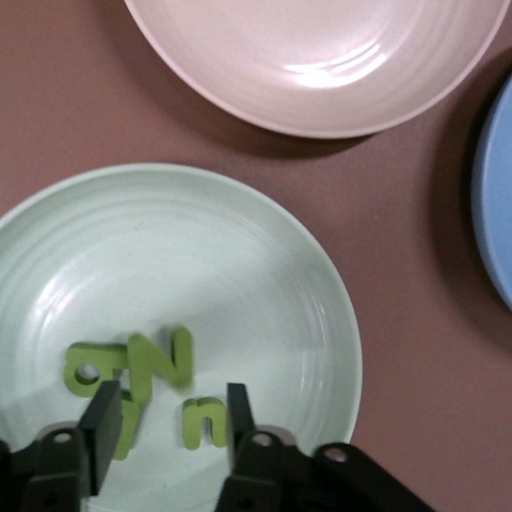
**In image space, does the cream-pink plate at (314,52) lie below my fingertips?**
no

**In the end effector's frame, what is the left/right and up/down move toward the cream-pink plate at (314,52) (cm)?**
right 6.9 cm, up 16.3 cm

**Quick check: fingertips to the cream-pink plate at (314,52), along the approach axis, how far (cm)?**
about 5.9 cm

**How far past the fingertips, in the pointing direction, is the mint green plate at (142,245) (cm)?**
about 4.7 cm

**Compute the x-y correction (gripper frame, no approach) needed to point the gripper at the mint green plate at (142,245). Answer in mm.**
left 18 mm, up 66 mm

